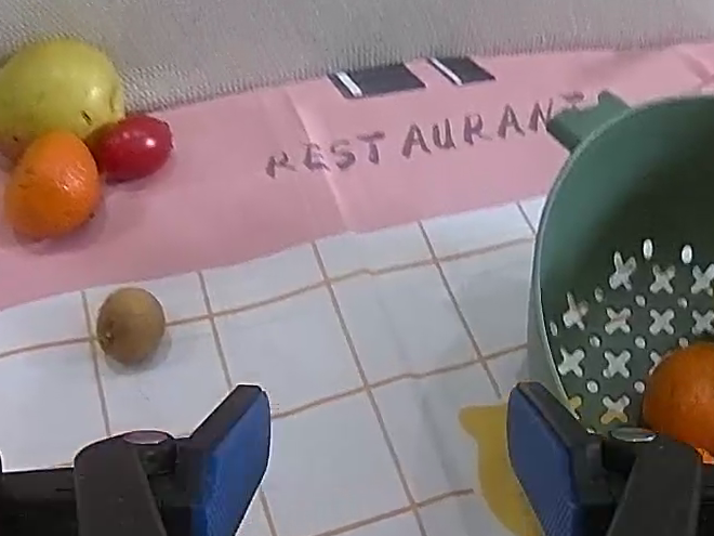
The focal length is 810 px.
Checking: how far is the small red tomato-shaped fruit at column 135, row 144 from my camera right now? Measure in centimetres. Close to 35.0 cm.
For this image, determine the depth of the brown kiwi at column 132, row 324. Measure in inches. Somewhere near 11.3 in.
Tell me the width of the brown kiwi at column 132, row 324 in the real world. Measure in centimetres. I'd say 2.7 cm.
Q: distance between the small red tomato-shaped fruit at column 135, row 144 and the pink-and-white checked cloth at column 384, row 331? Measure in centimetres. About 14.0 cm.
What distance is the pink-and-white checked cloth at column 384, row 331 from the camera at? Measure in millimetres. 316 mm or so.
